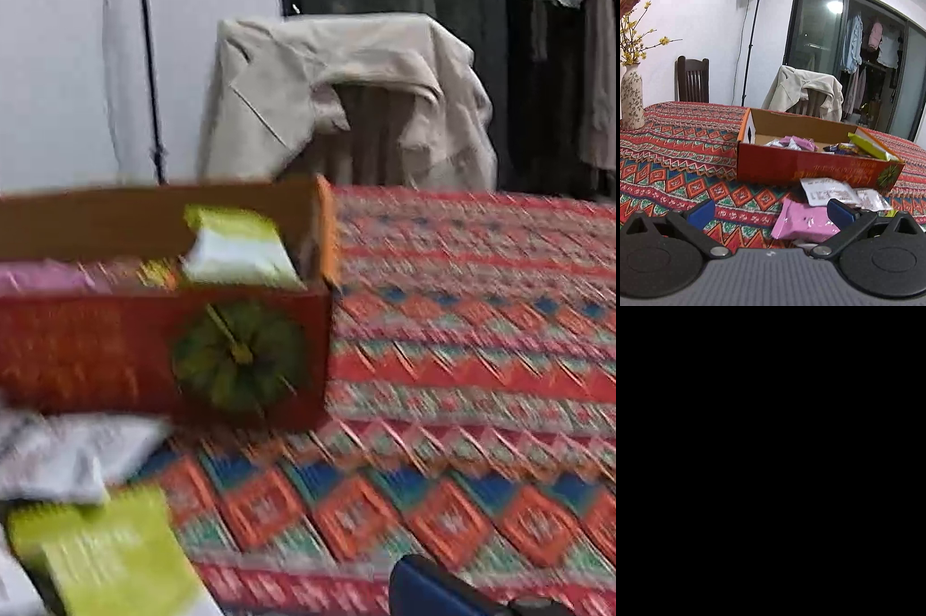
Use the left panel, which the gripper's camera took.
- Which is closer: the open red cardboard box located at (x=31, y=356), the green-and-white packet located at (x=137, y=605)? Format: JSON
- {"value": "green-and-white packet"}
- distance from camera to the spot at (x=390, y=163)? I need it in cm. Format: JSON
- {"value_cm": 126.8}
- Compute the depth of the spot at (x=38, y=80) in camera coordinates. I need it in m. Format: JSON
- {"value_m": 1.485}
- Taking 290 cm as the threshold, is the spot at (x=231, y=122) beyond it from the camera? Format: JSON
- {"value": false}
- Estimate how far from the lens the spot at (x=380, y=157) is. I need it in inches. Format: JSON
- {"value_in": 50.0}
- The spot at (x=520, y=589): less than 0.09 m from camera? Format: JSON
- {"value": false}
